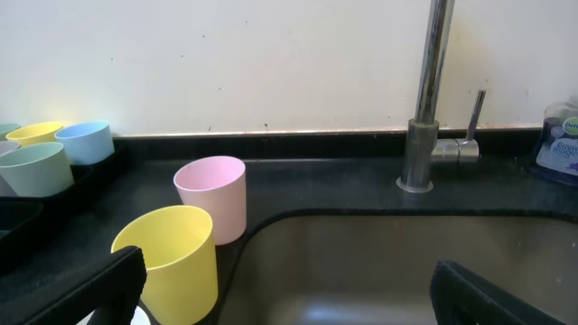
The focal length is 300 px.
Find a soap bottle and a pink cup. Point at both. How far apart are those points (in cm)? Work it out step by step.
Soap bottle: pixel (554, 157), depth ≈ 40.2 cm
Pink cup: pixel (209, 179), depth ≈ 33.9 cm
Offset in the image plane ≈ 45.6 cm
Depth offset = 40.2 - 33.9 = 6.3 cm
Distance = √(offset in the image plane² + depth offset²) = √(45.6² + 6.3²) = 46.0 cm
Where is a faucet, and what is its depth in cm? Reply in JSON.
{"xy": [428, 149], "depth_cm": 37.6}
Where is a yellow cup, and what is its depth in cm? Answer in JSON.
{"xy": [172, 231], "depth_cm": 27.2}
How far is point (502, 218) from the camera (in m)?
0.36
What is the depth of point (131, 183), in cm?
48.1
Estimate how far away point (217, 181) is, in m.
0.34
